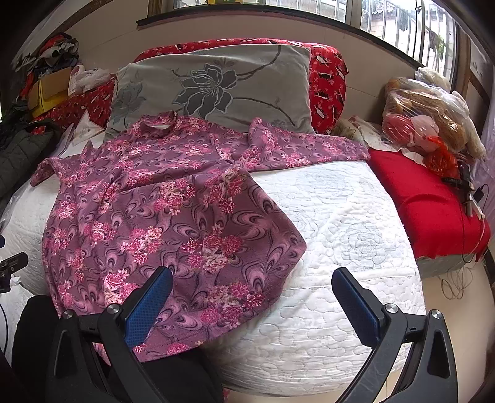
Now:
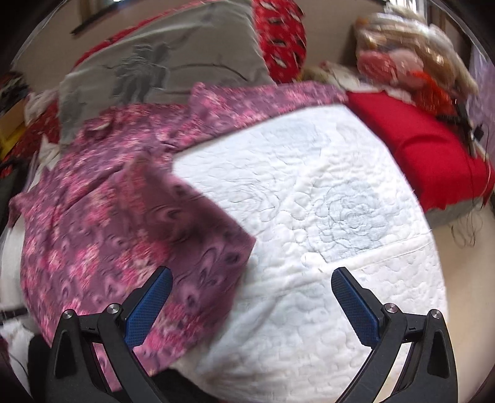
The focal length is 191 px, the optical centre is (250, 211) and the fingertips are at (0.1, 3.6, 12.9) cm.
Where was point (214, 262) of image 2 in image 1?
[281, 256]
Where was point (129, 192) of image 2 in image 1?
[220, 194]
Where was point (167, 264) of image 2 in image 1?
[236, 254]
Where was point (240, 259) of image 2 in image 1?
[298, 257]
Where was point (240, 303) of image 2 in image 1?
[288, 289]
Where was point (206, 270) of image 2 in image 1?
[274, 261]
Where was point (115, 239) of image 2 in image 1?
[183, 227]
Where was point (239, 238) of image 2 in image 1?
[300, 243]
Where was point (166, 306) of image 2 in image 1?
[229, 287]
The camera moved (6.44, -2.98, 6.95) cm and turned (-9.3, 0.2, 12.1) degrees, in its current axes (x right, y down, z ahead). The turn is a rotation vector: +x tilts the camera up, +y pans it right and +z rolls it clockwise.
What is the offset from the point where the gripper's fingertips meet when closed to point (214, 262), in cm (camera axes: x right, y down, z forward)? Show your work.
Same point in image 1: (281, 256)
Lens distortion: small
Corrected for the turn = (281, 256) rotated by (9.3, -0.2, -12.1) degrees = (285, 217)
Disparity in x = 285 − 214 = 71 px
Pixels from centre = 285 − 250 = 35 px
Depth = (focal length × move right − pixels from centre × move ahead) ÷ disparity = (191 × 6.44 − 35 × 6.95) ÷ 71 = (1230.04 − 243.25) ÷ 71 = 986.79 ÷ 71 = 13.9 cm
Right of the camera = (x − centre x) × depth ÷ focal length = (214 − 250) × 13.9 ÷ 191 = -2.6 cm
Down from the camera = (y − centre y) × depth ÷ focal length = (262 − 211) × 13.9 ÷ 191 = 3.7 cm
Offset = (right, down, depth) − fingertips = (-2.6, 3.7, 13.9) − (0.1, 3.6, 12.9) = (-2.7, 0.1, 1.0) cm
Between the fingers? maybe
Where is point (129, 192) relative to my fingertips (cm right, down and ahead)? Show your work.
Same point in image 1: (220, 194)
Lens distortion: too large to triangulate
Depth ≈ 14.3 cm
Right of the camera ≈ -10.7 cm
Down from the camera ≈ -1.7 cm
Offset = (right, down, depth) − fingertips = (-10.7, -1.7, 14.3) − (0.1, 3.6, 12.9) = (-10.8, -5.3, 1.4) cm
Between the fingers? no
